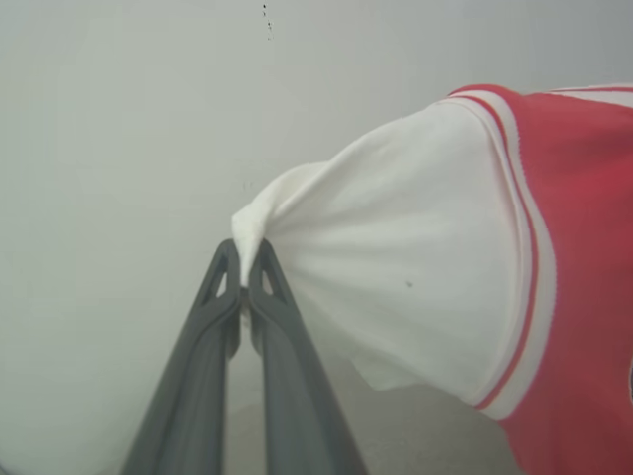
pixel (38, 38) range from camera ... 43 cm
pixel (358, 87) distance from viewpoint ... 58 cm
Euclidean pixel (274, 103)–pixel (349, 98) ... 12 cm
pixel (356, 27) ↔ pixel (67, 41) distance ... 43 cm
